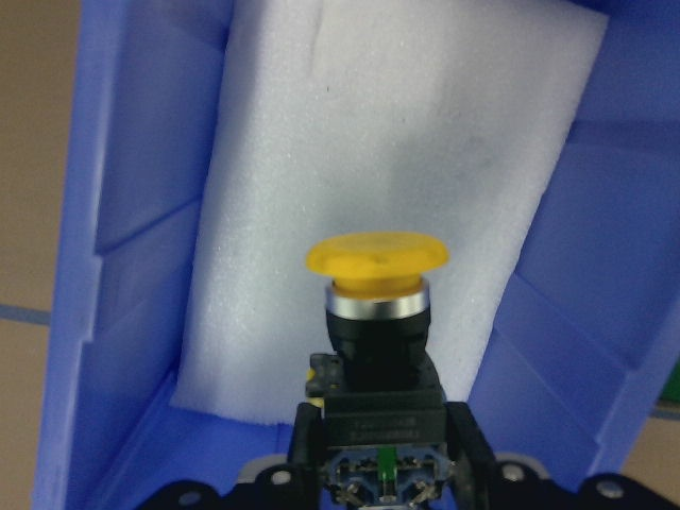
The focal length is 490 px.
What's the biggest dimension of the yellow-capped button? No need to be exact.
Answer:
0.04 m
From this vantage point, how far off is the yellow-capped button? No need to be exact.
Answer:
0.14 m
